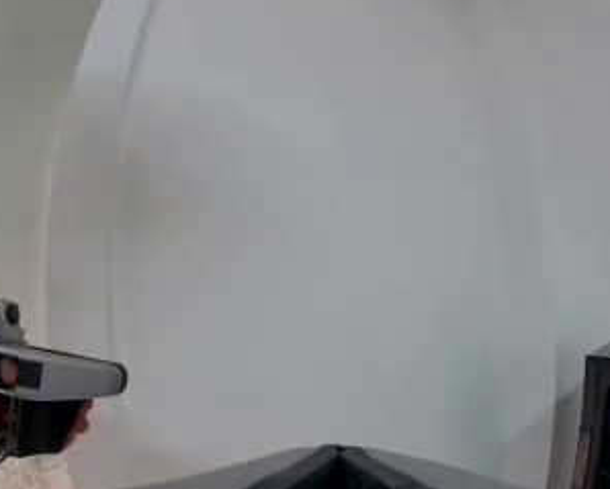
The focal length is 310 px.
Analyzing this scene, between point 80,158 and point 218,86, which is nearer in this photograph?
point 80,158

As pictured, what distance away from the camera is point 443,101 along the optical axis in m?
0.82

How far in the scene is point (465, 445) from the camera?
2.004 ft

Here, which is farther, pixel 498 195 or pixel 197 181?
pixel 498 195

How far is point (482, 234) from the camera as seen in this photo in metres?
0.77

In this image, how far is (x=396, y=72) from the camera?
0.76 metres

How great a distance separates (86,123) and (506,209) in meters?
1.00

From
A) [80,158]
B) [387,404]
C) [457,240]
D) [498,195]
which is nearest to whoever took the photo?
[80,158]

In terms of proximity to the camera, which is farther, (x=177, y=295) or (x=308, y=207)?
(x=308, y=207)

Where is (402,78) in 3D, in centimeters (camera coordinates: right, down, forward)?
(24.2, -44.5, 76.7)

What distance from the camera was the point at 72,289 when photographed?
41.3 centimetres

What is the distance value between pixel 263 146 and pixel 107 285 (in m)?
0.35

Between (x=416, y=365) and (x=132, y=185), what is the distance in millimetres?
640

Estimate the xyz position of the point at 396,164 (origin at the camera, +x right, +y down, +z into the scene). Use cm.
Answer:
(20.4, -18.7, 69.2)

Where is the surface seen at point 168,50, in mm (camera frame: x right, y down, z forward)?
(-261, -373, 547)

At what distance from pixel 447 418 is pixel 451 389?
0.07 m

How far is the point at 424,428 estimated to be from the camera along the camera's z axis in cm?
57.7

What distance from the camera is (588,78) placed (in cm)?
61.1

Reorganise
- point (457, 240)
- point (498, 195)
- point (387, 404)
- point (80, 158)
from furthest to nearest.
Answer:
point (498, 195)
point (457, 240)
point (387, 404)
point (80, 158)

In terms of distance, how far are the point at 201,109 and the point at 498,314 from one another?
856 mm

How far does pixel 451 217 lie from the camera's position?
73.0cm

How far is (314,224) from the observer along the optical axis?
0.58 metres

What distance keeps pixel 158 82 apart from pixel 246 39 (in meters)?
0.21
